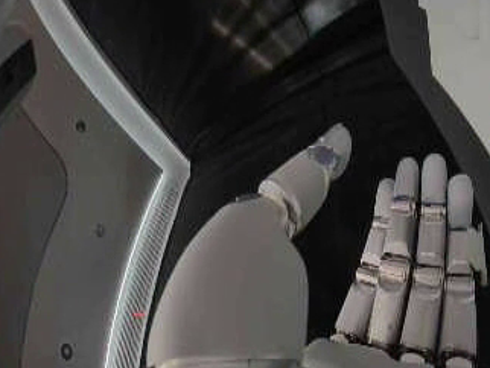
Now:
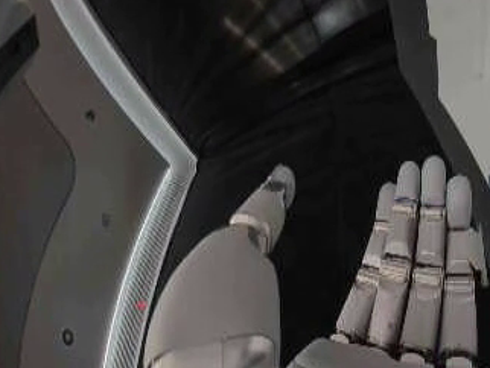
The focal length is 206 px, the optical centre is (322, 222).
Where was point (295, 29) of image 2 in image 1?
[283, 24]
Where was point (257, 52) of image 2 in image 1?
[245, 51]
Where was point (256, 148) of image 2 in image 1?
[248, 148]
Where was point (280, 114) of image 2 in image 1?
[272, 112]
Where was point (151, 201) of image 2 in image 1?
[145, 209]
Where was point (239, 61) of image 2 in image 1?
[228, 61]
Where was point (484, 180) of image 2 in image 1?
[487, 153]
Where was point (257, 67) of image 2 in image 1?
[246, 66]
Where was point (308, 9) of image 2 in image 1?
[295, 3]
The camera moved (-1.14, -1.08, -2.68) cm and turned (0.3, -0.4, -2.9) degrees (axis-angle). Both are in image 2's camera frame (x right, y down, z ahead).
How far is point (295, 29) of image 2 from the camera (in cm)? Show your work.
Same point in image 1: (283, 24)
Lens distortion: too large to triangulate
Depth ≈ 94.2 cm
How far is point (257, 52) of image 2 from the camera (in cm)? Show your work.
Same point in image 1: (245, 51)
Lens distortion: too large to triangulate
Depth ≈ 103.3 cm
